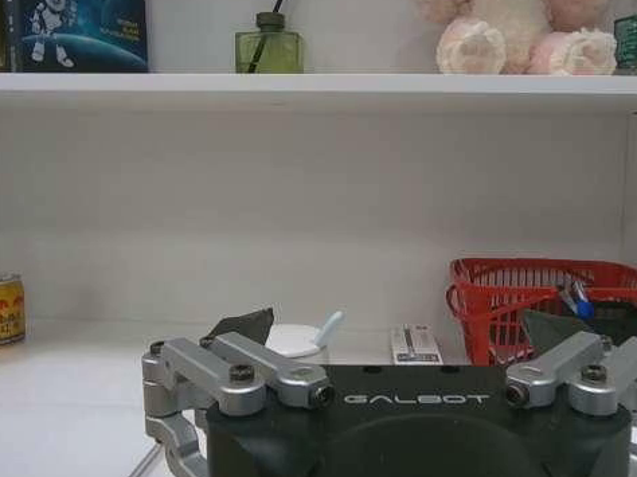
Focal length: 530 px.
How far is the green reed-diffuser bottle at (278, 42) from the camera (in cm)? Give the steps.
True span ≈ 9.4 cm
Edges: (235, 42), (303, 42)
Span in the image = 303 - 235 = 68 px
Depth = focal length × true span / span in the image = 530 × 9.4 / 68 = 73.3 cm
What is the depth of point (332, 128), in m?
0.76
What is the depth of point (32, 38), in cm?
60.3
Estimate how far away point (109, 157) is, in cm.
78.4
